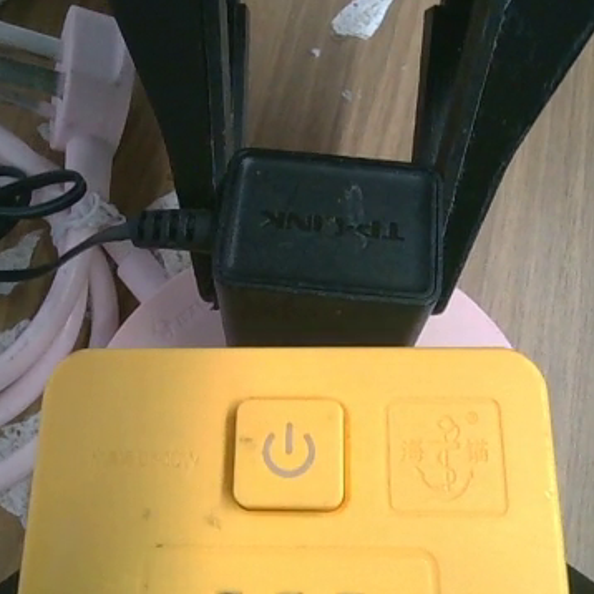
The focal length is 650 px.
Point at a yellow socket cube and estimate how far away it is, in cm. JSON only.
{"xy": [292, 500], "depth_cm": 7.0}
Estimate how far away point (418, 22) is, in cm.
20.8
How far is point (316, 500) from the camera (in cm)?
7.0
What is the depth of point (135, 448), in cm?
7.4
